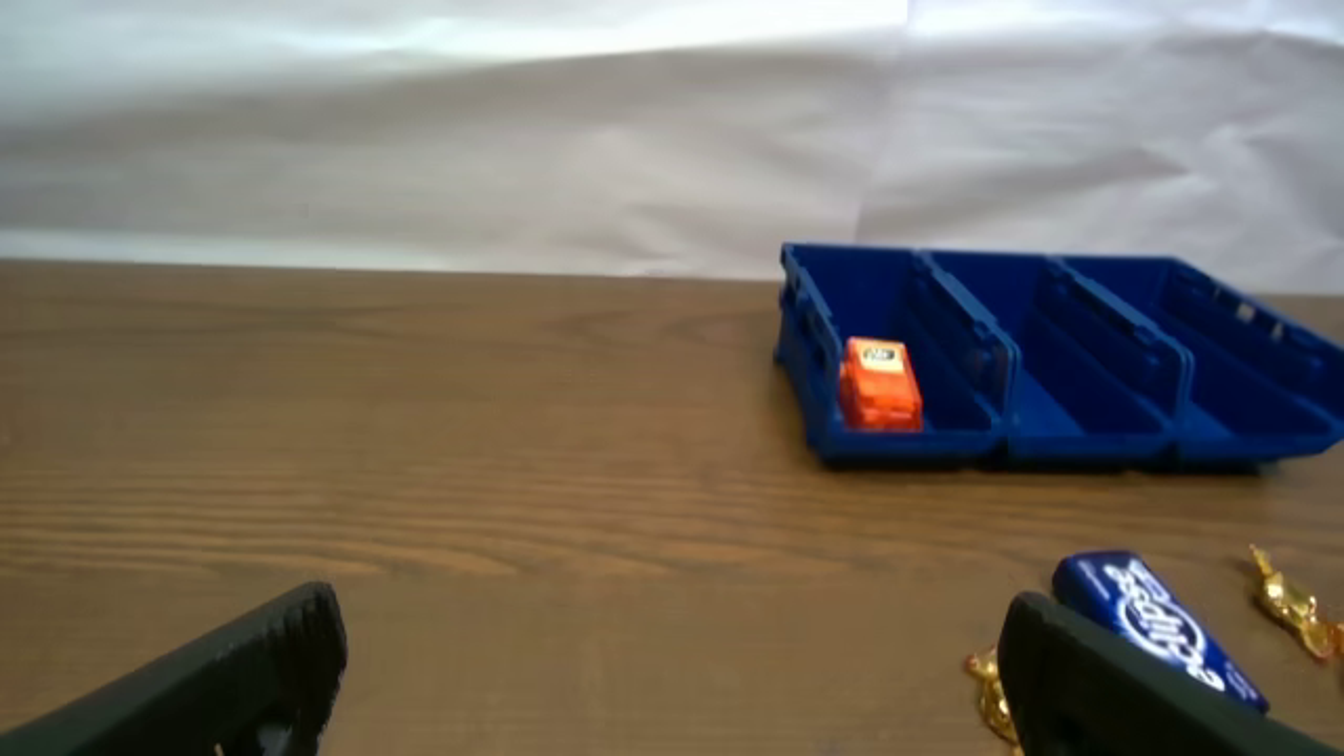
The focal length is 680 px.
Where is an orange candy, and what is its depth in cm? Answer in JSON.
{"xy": [878, 389], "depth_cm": 39.2}
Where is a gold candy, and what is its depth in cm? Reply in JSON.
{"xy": [1286, 599], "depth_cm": 31.5}
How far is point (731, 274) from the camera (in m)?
0.62
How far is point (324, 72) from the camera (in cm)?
52.5
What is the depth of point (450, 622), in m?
0.29
